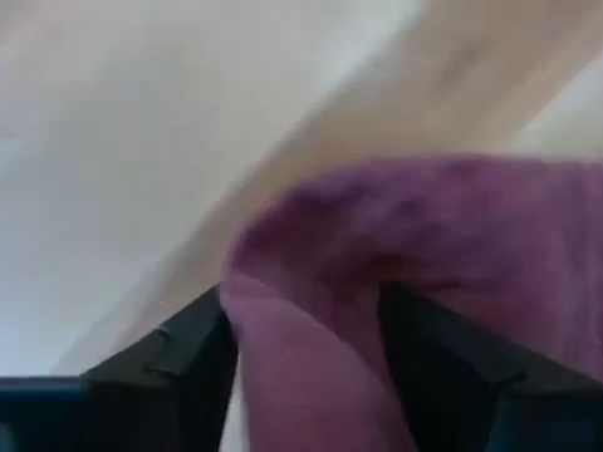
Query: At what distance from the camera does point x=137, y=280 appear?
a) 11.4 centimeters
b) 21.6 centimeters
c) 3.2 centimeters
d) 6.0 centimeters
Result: a) 11.4 centimeters
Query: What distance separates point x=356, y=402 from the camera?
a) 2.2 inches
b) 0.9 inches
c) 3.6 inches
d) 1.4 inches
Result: c) 3.6 inches
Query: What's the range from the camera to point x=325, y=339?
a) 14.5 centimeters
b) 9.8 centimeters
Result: b) 9.8 centimeters
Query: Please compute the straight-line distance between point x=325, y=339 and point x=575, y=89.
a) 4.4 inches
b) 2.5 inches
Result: a) 4.4 inches
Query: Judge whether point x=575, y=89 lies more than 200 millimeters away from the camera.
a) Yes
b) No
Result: b) No
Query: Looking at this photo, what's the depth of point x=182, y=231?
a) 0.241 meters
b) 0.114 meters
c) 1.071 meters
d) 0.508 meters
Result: b) 0.114 meters
